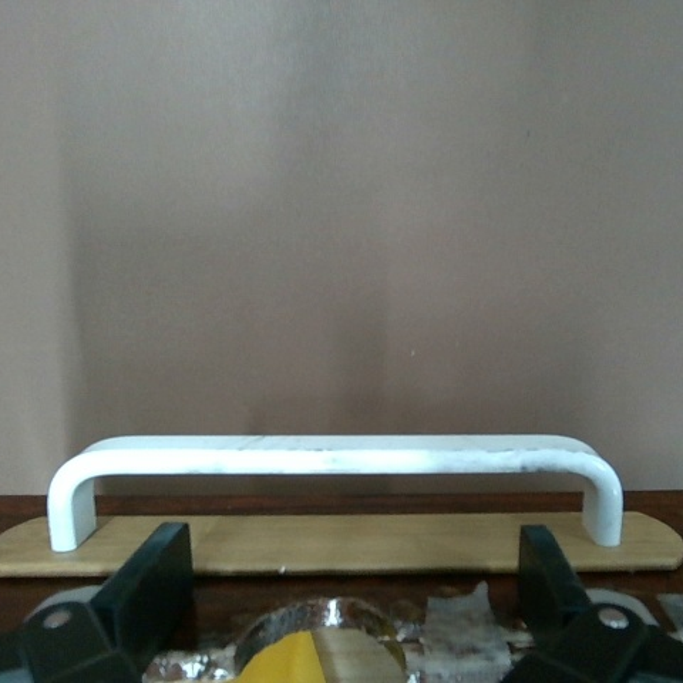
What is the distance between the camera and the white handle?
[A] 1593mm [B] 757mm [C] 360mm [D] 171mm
D
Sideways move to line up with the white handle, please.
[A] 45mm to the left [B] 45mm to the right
B
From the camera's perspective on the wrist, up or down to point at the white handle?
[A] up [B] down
A
